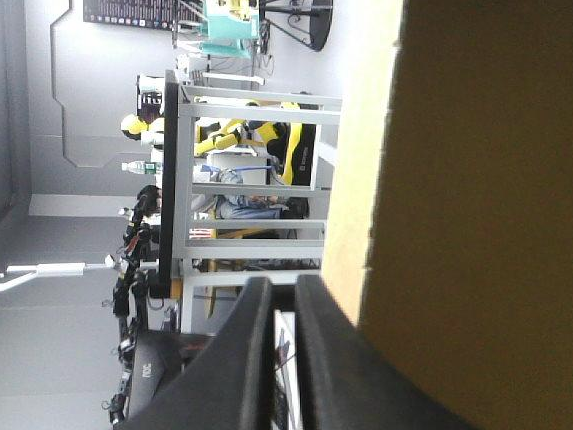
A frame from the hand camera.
The photo places the surface at (288, 317) at a depth of 191 cm.
The 3D distance between the surface at (238, 69) and the surface at (288, 317) comes to 386 cm.
Of the surface at (238, 69) and the surface at (336, 17), the one nearer the lens is the surface at (336, 17).
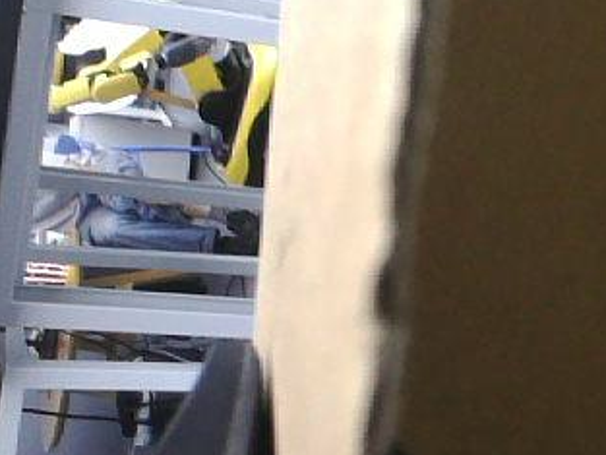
The photo places the surface at (2, 121) at a depth of 156 cm.
The 3D distance between the surface at (101, 328) and the surface at (2, 121) comes to 44 cm.
Of the surface at (124, 384) and the surface at (134, 138), the one nearer the lens is the surface at (124, 384).
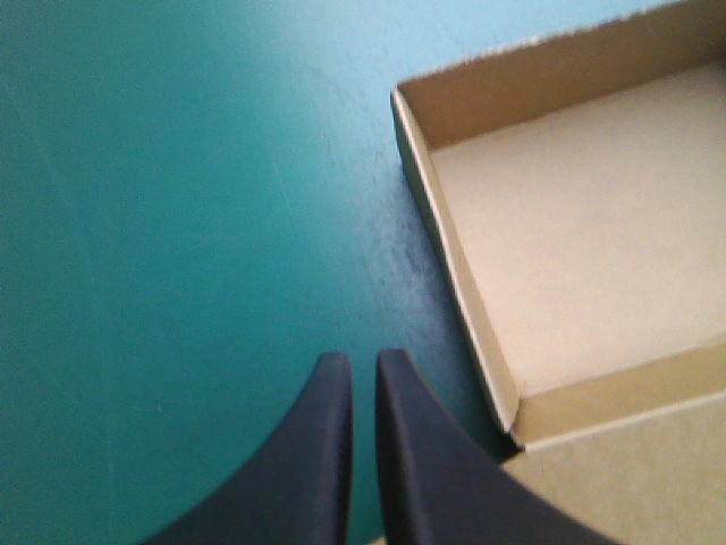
The photo places the surface at (136, 134) at a depth of 40 cm.
The 3D distance between the box seen at (567, 249) and the surface at (98, 135) comes to 33 cm.
